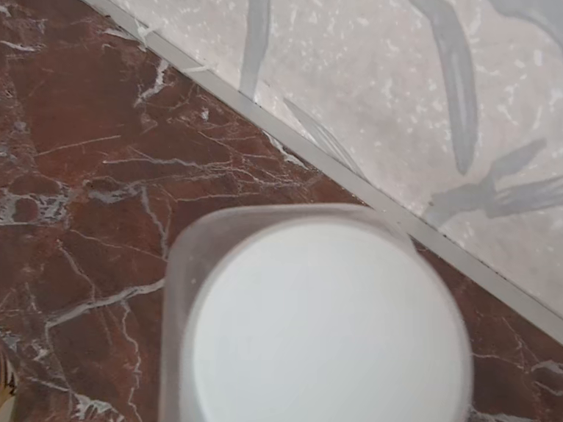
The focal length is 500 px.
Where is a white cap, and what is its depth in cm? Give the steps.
Location: (324, 381)
Edges: (181, 377), (469, 388)
Span in the image = √((469 − 181)² + (388 − 377)²) = 288 px
True span ≈ 3.9 cm
Depth = focal length × true span ÷ span in the image = 500 × 3.9 ÷ 288 = 6.8 cm
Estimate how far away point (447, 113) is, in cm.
35.6
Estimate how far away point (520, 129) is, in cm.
33.0
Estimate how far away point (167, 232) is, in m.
0.340
